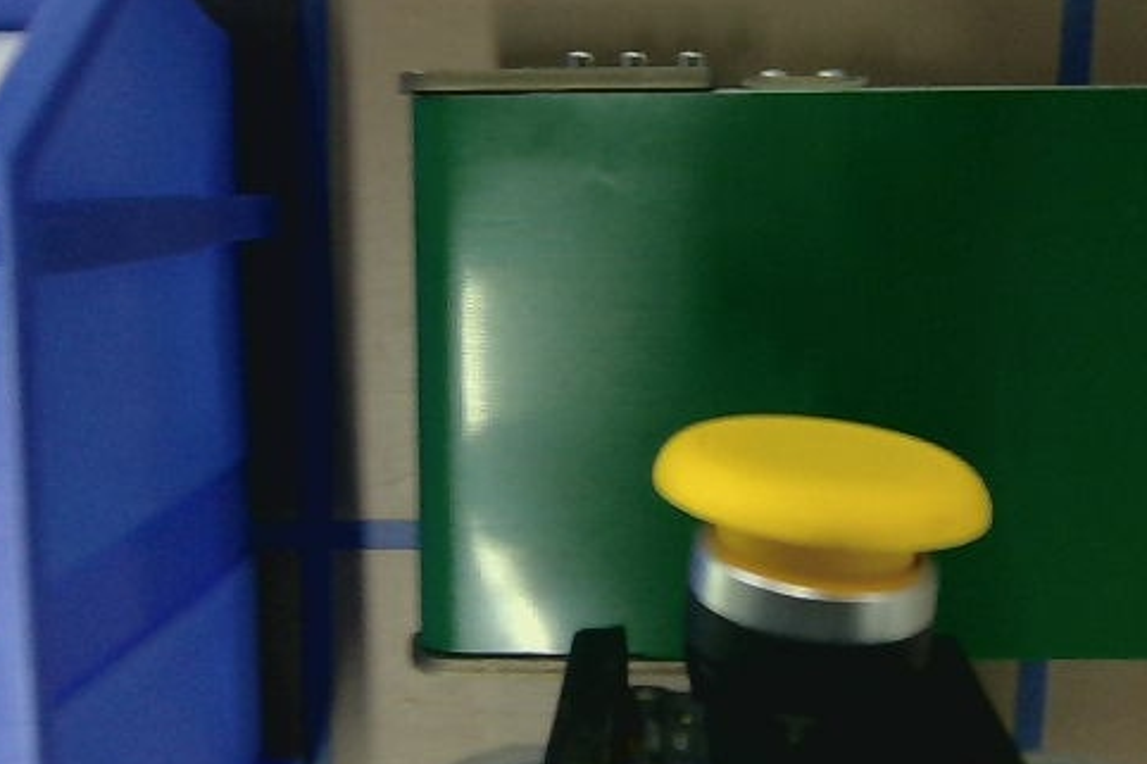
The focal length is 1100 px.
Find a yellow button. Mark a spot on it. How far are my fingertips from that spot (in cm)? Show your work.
Where the fingertips would meet: at (782, 695), depth ≈ 16.0 cm
Yellow button: at (829, 503), depth ≈ 15.1 cm
Forward = object depth - fingertip depth = 15.1 - 16.0 = -0.9 cm
Right of the fingertips ≈ 0.6 cm
Down from the fingertips ≈ -3.0 cm
Distance = √(forward² + right² + down²) = √((-0.9)² + 0.6² + (-3.0)²) = 3.2 cm
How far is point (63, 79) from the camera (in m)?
0.236
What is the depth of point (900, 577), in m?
0.153
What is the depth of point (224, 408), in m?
0.339
